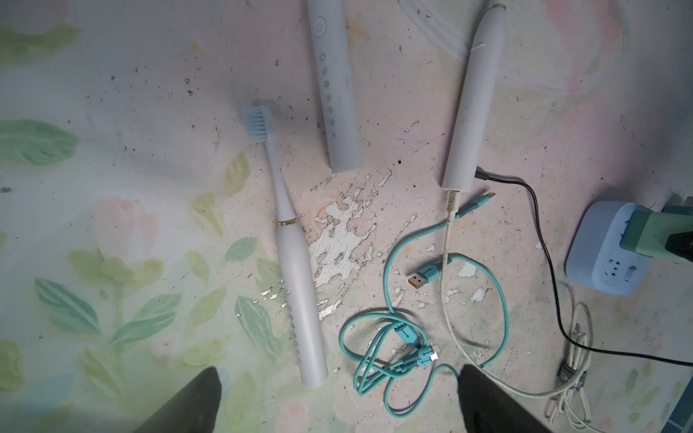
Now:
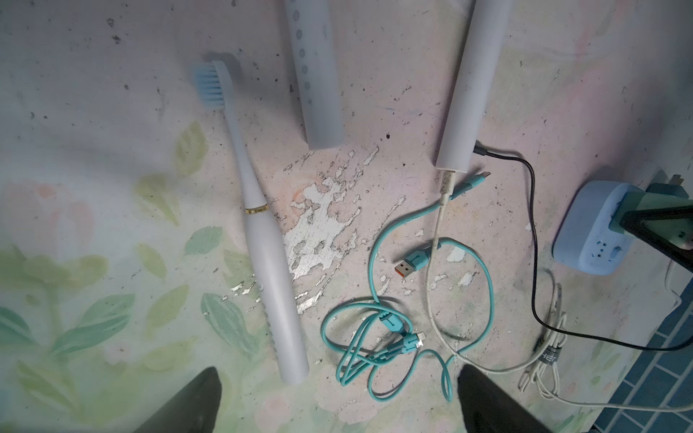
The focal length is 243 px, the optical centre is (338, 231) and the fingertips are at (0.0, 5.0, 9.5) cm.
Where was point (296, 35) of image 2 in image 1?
[324, 85]
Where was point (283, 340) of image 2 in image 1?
[306, 344]
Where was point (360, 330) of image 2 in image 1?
[376, 340]
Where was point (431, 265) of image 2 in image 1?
[443, 278]
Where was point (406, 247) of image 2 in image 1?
[419, 261]
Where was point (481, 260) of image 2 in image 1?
[493, 277]
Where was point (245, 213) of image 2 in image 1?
[278, 225]
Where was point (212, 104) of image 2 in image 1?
[256, 138]
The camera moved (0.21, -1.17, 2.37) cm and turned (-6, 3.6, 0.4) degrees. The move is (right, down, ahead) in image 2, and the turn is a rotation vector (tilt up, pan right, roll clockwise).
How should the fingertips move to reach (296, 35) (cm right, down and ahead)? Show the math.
Match in image 1: (324, 85)
Lens distortion: small
Corrected for the turn = (324, 85) rotated by (6, -3.6, -0.4) degrees = (306, 47)
Parallax in y = 47 - 35 = 12 px
Pixels from centre = 47 - 231 = -184 px
Depth = (focal length * move down - pixels from centre * move ahead) / parallax = (243 * (-1.17) - (-184) * 2.37) / 12 = (-284.31 - (-436.08)) / 12 = 151.77 / 12 = 12.6 cm
Right of the camera ~ -2.2 cm
Down from the camera ~ -9.5 cm
Offset = (right, down, depth) - fingertips = (-2.2, -9.5, 12.6) - (0.0, 5.0, 9.5) = (-2.2, -14.5, 3.1) cm
Between the fingers? no
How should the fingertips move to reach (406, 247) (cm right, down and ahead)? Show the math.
Match in image 1: (419, 261)
Lens distortion: small, but non-square pixels can throw off triangulation
Depth by eye ~ 22.0 cm
Right of the camera = (x - centre x) * depth / focal length = (406 - 338) * 22.0 / 243 = 6.2 cm
Down from the camera = (y - centre y) * depth / focal length = (247 - 231) * 22.0 / 243 = 1.4 cm
Offset = (right, down, depth) - fingertips = (6.2, 1.4, 22.0) - (0.0, 5.0, 9.5) = (6.2, -3.6, 12.5) cm
Between the fingers? no
